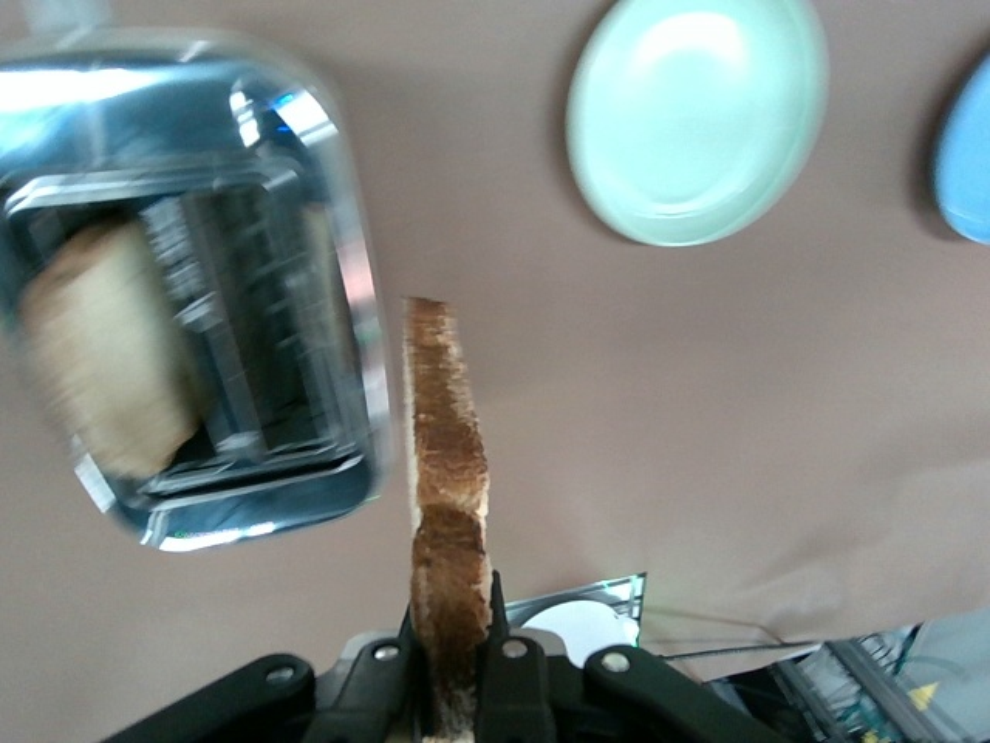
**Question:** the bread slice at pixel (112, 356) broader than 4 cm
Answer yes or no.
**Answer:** yes

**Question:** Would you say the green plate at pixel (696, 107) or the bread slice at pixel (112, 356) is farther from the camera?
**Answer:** green plate

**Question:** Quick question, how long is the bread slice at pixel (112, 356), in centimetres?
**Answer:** 10.6

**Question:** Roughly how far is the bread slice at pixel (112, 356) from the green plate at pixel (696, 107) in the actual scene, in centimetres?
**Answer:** 42.9

